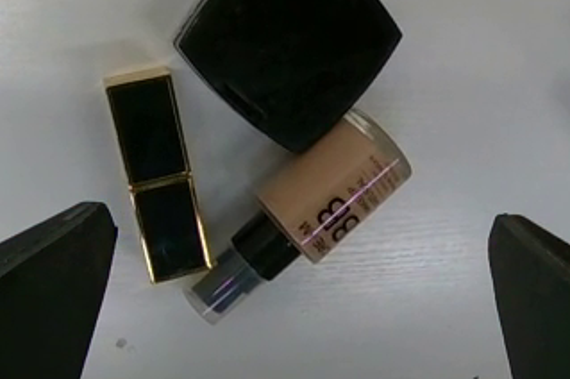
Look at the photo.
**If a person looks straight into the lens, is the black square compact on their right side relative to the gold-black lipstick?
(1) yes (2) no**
2

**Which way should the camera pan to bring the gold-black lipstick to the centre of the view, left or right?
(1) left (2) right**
1

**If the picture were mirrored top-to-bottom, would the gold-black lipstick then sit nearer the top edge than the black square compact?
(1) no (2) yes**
2

